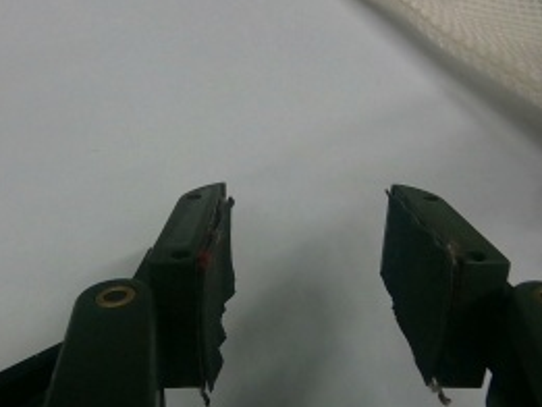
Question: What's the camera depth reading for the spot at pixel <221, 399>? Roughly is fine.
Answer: Looks like 4 inches.

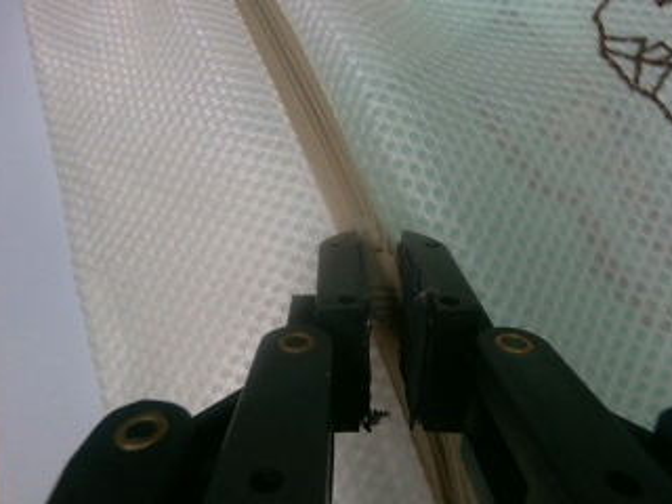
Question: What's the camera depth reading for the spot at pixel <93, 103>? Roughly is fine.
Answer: Looks like 6 inches.

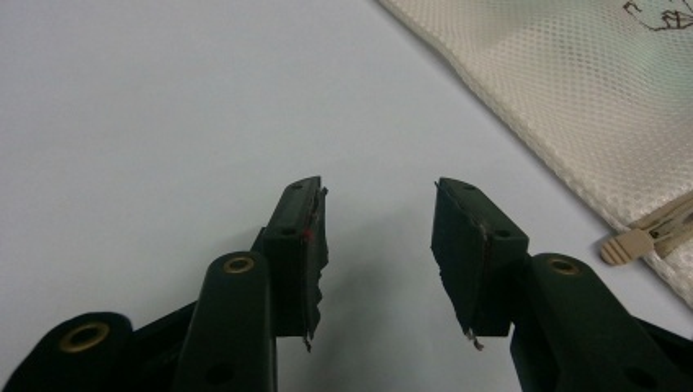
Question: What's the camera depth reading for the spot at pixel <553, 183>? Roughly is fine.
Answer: Looks like 6 inches.

